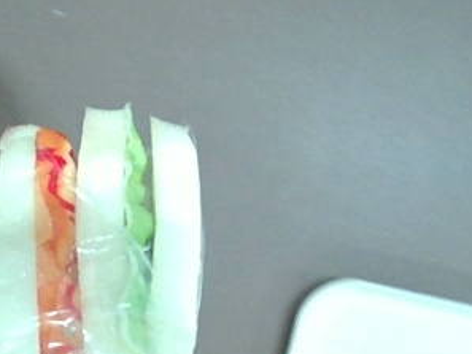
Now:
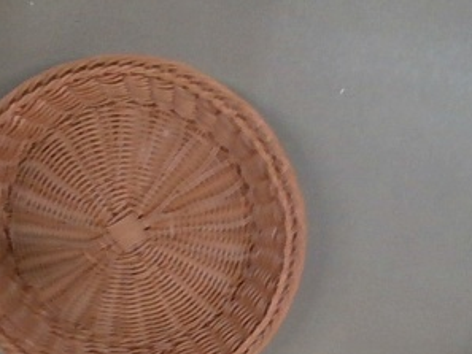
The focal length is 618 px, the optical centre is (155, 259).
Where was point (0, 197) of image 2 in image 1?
out of view
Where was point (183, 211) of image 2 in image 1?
out of view
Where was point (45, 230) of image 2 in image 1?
out of view
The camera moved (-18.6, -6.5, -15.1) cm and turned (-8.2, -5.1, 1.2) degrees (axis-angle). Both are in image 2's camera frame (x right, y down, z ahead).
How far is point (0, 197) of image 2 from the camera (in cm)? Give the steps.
In image 1: out of view, so can't triangulate
Estimated depth ≈ 53.8 cm
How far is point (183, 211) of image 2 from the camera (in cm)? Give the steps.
In image 1: out of view, so can't triangulate
Estimated depth ≈ 52.9 cm
